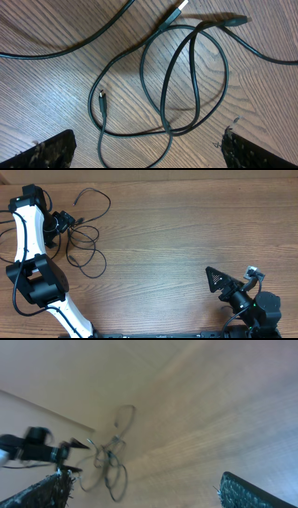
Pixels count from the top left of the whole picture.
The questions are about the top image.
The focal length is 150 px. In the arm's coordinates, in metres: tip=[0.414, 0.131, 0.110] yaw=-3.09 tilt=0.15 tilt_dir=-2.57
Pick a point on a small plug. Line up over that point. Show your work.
Small plug: at (101, 99)
Where the gripper would land: (137, 77)
Error right in the picture: about -0.048 m
Error up in the picture: about -0.026 m
Picture right, in the arm's axes = (cos(yaw), sin(yaw)) = (cos(-3.09), sin(-3.09)) = (-0.999, -0.052)
Picture up, in the arm's axes = (-sin(yaw), cos(yaw)) = (0.052, -0.999)
Move = error right * picture right + error up * picture up = -0.048 * (-0.999, -0.052) + (-0.026) * (0.052, -0.999) = (0.047, 0.028) m
Target = tip + move = (0.414, 0.131) + (0.047, 0.028) = (0.461, 0.159) m
Distance to move = sqrt(0.047^2 + 0.028^2) = 0.055 m
Lined up before the move (within 0.02 m)? 0.055 >= 0.02, so no
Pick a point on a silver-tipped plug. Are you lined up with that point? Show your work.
Silver-tipped plug: at (179, 9)
Where the gripper would land: (137, 77)
Error right in the picture: about 0.045 m
Error up in the picture: about 0.081 m
Picture right, in the arm's axes = (cos(yaw), sin(yaw)) = (cos(-3.09), sin(-3.09)) = (-0.999, -0.052)
Picture up, in the arm's axes = (-sin(yaw), cos(yaw)) = (0.052, -0.999)
Move = error right * picture right + error up * picture up = 0.045 * (-0.999, -0.052) + 0.081 * (0.052, -0.999) = (-0.041, -0.083) m
Target = tip + move = (0.414, 0.131) + (-0.041, -0.083) = (0.373, 0.048) m
Distance to move = sqrt((-0.041)^2 + (-0.083)^2) = 0.093 m
Lined up (within 0.02 m)? 0.093 >= 0.02, so no
